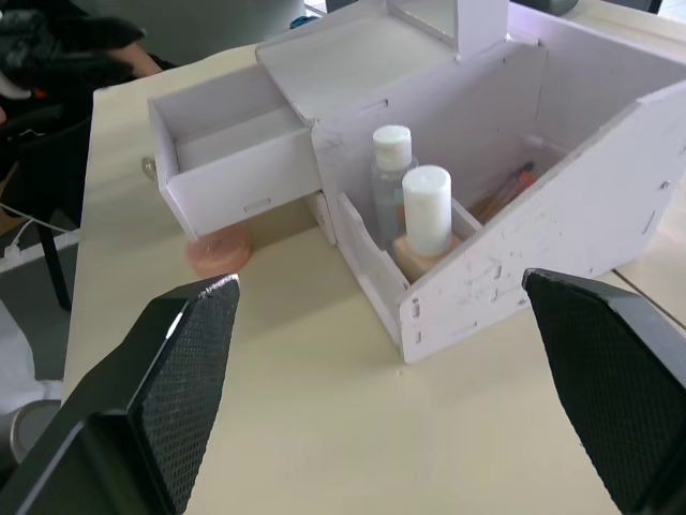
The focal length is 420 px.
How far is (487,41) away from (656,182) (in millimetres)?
129

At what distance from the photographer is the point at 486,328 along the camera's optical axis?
27.1 centimetres

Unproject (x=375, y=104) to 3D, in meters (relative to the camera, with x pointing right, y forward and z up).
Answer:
(0.019, 0.260, 0.092)

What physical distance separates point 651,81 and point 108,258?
427 mm

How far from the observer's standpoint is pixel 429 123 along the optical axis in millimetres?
277

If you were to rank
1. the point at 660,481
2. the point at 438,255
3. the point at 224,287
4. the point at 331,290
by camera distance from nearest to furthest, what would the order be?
1. the point at 660,481
2. the point at 224,287
3. the point at 438,255
4. the point at 331,290

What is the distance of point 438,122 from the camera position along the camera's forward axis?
280 millimetres

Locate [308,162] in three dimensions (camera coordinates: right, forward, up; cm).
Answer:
(-2.4, 27.4, 5.9)

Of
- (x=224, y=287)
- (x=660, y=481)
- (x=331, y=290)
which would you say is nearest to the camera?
(x=660, y=481)

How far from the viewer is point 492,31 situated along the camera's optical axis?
10.13 inches

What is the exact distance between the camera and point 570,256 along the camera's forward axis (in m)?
0.247

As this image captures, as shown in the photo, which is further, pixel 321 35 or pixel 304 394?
pixel 321 35

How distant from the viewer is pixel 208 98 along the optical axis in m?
0.351

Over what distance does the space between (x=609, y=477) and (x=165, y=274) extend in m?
0.346

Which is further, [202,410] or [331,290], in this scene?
[331,290]

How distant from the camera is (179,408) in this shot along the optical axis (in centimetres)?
6.7

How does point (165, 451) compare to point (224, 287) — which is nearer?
point (165, 451)

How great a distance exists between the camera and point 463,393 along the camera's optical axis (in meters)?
0.244

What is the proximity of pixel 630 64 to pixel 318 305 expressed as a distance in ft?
0.806

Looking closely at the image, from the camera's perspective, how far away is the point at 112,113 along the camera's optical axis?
616mm

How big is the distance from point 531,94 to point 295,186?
0.177 meters

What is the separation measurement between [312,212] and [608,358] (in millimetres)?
303

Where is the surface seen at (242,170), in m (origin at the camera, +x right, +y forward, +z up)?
(-0.063, 0.259, 0.051)
